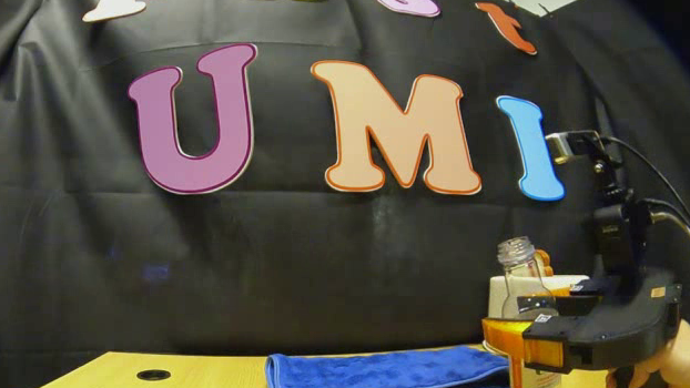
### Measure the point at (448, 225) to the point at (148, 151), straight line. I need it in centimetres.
58.9 centimetres

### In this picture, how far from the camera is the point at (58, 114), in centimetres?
54.0 centimetres

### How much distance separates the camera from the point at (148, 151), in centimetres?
58.4 centimetres

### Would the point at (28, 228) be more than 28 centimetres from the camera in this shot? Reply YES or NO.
YES

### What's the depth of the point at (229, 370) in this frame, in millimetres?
468 millimetres

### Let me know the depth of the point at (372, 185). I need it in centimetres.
65.4 centimetres

